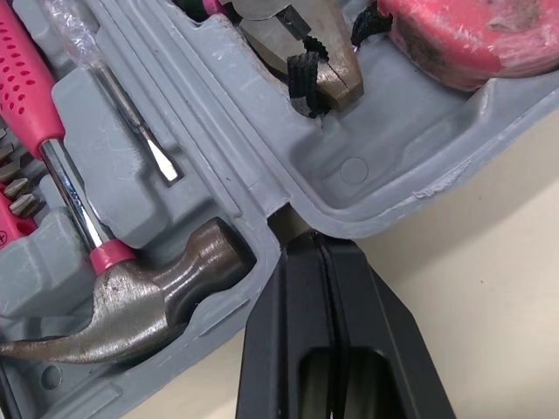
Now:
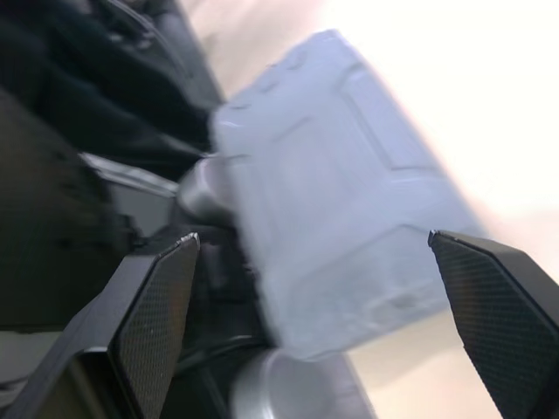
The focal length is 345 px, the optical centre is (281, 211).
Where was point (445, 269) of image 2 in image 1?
on the gripper
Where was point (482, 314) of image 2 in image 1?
on the gripper
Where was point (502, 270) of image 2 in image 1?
on the gripper
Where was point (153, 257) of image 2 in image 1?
on the gripper
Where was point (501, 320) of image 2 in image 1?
on the gripper
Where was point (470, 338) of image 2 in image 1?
on the gripper
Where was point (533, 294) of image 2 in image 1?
on the gripper
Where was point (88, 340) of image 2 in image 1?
on the gripper
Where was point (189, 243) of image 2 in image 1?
on the gripper
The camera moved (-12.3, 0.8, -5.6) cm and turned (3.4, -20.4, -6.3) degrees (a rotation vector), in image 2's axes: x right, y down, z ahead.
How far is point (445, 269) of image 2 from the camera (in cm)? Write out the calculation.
Same point in image 1: it moves with the camera, so can't triangulate
Depth by eye ≈ 9.3 cm
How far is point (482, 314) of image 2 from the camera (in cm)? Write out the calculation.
Same point in image 1: it moves with the camera, so can't triangulate
Depth by eye ≈ 7.5 cm
